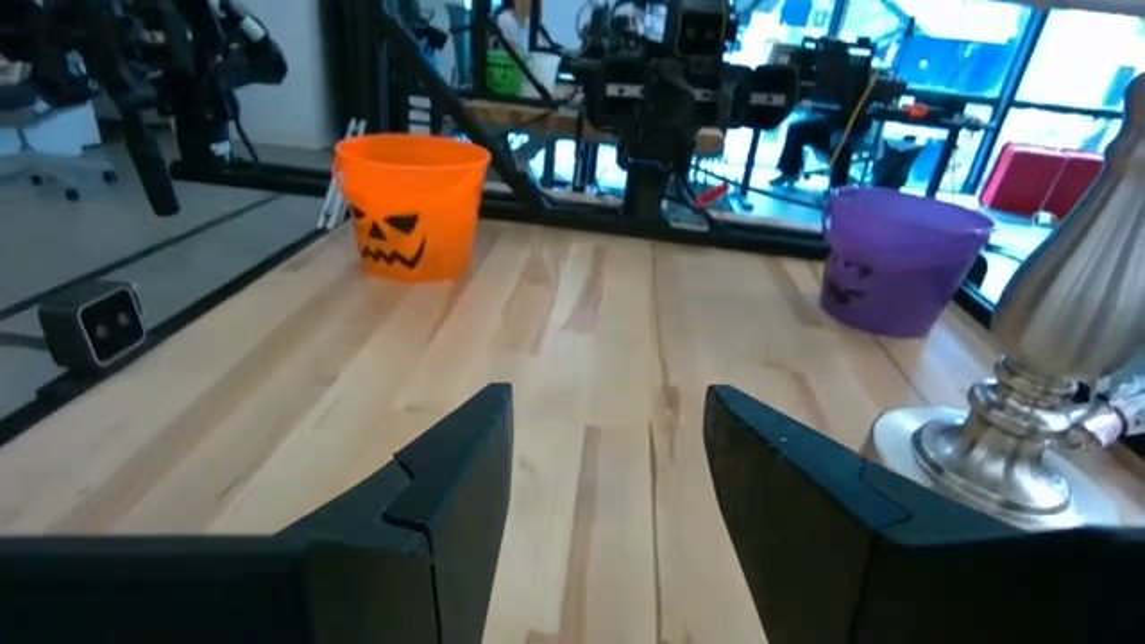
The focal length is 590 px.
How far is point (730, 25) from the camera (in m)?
0.542
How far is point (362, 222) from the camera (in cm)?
55.5
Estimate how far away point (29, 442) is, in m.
0.317
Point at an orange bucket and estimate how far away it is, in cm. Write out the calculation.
Position in the image: (412, 176)
Edges: (351, 207), (478, 207)
Size in pixels = 478 - 351 = 127 px
Actual size: about 11.8 cm
Distance = focal length * actual size / size in pixels = 590 * 11.8 / 127 = 54.8 cm
